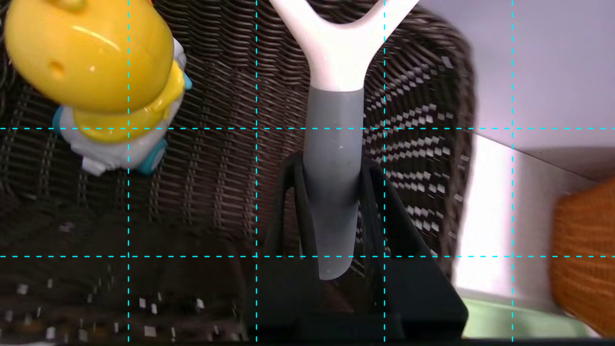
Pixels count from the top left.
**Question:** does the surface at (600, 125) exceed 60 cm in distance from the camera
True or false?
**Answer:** false

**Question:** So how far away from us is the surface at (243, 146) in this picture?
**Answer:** roughly 24.0 cm

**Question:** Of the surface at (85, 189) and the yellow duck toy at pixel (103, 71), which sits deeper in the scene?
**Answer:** the surface at (85, 189)

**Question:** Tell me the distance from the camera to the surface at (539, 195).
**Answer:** roughly 36.0 cm

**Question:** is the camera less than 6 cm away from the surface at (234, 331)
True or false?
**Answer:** false

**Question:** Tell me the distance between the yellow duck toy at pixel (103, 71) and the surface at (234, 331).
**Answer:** roughly 11.5 cm

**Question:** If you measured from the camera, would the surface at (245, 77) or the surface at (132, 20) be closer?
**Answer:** the surface at (132, 20)

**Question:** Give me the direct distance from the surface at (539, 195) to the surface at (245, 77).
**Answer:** roughly 35.6 cm

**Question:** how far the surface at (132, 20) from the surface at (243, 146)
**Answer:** roughly 13.5 cm

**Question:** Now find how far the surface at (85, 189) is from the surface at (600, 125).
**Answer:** roughly 41.4 cm

